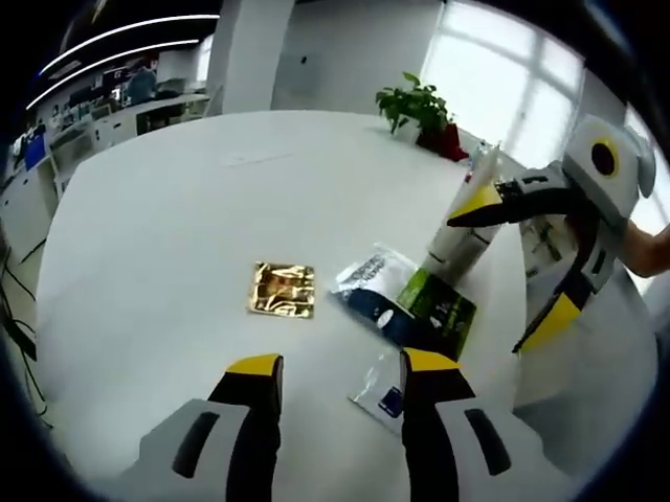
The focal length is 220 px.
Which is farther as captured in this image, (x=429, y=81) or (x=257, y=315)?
(x=429, y=81)

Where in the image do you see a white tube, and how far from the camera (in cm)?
[459, 243], 22.9 cm

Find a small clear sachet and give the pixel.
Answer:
[382, 392]

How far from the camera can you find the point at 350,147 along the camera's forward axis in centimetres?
61.5

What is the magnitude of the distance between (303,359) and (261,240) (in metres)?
0.149

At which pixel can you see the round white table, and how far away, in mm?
[157, 230], 219 mm

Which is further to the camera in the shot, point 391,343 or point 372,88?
point 372,88

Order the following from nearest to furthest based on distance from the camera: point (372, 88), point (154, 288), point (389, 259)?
point (154, 288) < point (389, 259) < point (372, 88)

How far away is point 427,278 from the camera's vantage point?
0.851 ft

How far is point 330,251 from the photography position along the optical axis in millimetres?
265

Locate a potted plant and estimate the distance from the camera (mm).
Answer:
[419,110], 790 mm

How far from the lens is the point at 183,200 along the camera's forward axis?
0.275 metres

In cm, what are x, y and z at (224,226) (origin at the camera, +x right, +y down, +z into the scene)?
(-14.6, -3.1, 25.4)

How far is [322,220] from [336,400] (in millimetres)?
230

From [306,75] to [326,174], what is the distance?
124.14 inches

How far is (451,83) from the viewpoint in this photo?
5.376 ft

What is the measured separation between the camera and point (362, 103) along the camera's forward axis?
91.44 inches

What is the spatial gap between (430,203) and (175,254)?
1.540ft

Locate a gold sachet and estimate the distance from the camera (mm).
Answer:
(283,290), 209 mm

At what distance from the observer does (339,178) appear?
1.393 feet

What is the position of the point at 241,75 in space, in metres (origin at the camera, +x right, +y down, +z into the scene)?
(-1.159, -2.070, 1.808)

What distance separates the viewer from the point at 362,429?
0.128 meters
